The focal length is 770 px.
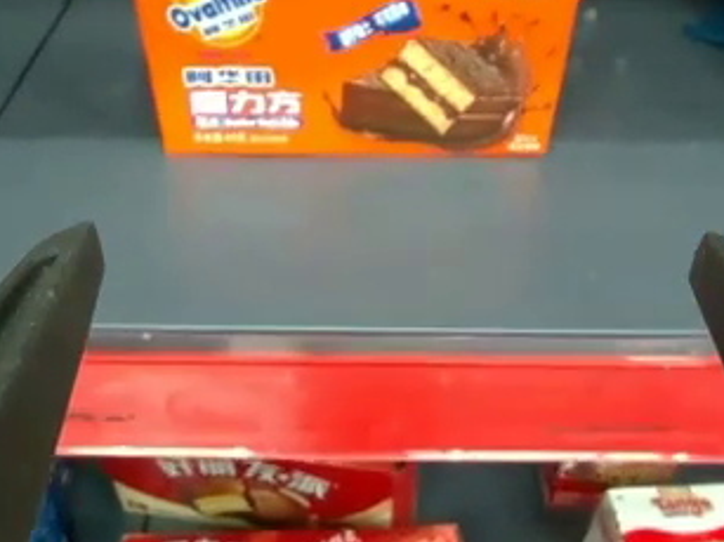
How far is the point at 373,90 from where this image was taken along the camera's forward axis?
34.0cm

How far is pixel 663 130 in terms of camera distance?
1.222ft

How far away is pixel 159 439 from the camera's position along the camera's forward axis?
27.6cm

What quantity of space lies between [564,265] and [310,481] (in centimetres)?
35.0

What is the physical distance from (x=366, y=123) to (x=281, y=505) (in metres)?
0.371

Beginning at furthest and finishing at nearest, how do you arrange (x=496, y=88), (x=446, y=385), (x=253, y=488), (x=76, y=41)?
(x=253, y=488)
(x=76, y=41)
(x=496, y=88)
(x=446, y=385)

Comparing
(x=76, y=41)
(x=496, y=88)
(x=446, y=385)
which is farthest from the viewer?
(x=76, y=41)

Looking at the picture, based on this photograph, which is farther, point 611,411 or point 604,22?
point 604,22

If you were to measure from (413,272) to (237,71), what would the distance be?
12.1cm

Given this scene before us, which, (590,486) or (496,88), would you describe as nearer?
(496,88)

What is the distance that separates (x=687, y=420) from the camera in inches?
10.73

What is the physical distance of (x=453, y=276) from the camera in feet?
0.967

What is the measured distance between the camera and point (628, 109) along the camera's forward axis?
0.388m

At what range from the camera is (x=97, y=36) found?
435 millimetres

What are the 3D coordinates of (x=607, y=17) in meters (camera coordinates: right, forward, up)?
(0.146, 0.464, 0.151)

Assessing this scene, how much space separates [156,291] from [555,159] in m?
0.187

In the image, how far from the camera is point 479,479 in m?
0.681

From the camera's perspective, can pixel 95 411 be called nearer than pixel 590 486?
Yes

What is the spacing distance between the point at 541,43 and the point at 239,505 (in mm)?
448

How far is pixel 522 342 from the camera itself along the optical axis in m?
0.270

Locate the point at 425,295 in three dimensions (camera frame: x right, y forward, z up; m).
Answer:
(0.023, 0.286, -0.009)

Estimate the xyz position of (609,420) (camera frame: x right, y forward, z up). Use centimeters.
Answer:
(8.7, 27.3, -5.3)

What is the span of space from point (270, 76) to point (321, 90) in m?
0.023
